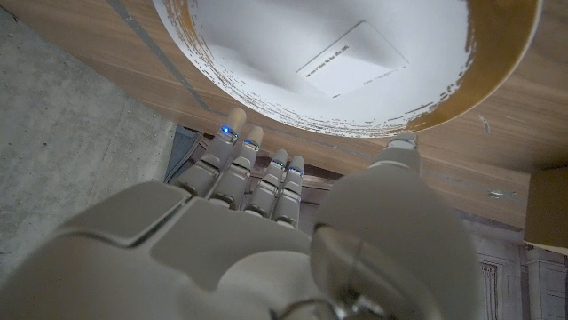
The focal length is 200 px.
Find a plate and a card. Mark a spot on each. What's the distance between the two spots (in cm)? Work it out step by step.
Plate: pixel (461, 99), depth ≈ 14.8 cm
Card: pixel (352, 60), depth ≈ 16.2 cm
Offset in the image plane ≈ 8.4 cm
Depth offset = 16.2 - 14.8 = 1.4 cm
Total distance = sqrt(offset in the image plane^2 + depth offset^2) = sqrt(8.4^2 + 1.4^2) = 8.5 cm
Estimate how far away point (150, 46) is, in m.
0.243
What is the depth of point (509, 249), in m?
0.601
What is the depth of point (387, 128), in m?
0.227
